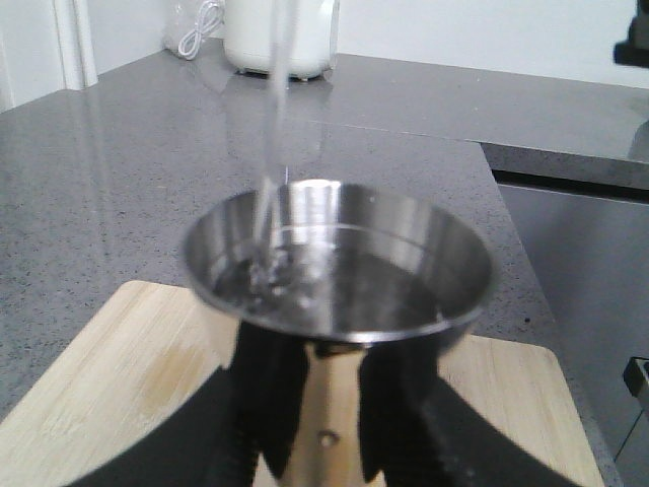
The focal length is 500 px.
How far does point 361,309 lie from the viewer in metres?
0.10

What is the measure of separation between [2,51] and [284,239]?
0.70 m

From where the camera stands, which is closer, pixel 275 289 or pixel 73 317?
pixel 275 289

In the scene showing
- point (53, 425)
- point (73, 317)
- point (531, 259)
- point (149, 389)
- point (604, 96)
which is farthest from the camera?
point (604, 96)

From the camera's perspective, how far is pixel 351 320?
0.10m

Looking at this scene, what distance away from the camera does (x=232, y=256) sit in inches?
3.64

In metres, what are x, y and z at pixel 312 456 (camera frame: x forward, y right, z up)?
(0.086, -0.002, -0.040)

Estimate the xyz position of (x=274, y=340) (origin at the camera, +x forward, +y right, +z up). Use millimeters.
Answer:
(70, -7, -16)

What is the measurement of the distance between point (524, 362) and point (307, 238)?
24.4 centimetres

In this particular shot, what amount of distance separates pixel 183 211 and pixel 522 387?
317 mm

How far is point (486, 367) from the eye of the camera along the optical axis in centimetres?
29.0

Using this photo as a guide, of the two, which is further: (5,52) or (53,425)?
(5,52)

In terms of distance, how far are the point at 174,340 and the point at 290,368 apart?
0.763ft

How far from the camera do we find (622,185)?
72.7 cm

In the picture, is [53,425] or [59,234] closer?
[53,425]

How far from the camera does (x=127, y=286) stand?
0.33 m

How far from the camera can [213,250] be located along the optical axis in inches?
3.52

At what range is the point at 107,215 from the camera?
440mm

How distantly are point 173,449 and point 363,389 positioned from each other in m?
0.03

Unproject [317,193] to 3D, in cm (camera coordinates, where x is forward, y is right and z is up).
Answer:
(11.8, -0.2, 0.7)

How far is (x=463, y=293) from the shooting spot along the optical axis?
0.340ft

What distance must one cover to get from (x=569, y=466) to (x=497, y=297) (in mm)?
159

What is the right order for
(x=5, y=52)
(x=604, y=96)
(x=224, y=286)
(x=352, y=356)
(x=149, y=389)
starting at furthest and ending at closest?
(x=604, y=96) → (x=5, y=52) → (x=149, y=389) → (x=224, y=286) → (x=352, y=356)
